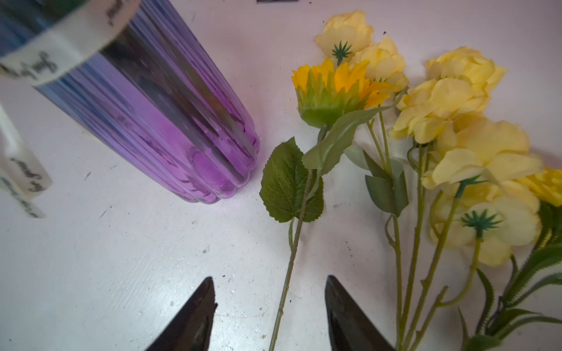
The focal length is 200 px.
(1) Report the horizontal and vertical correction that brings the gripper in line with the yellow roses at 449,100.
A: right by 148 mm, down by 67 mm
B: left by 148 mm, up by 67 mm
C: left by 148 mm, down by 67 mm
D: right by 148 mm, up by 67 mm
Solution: D
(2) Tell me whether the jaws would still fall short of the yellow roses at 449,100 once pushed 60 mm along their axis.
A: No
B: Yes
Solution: B
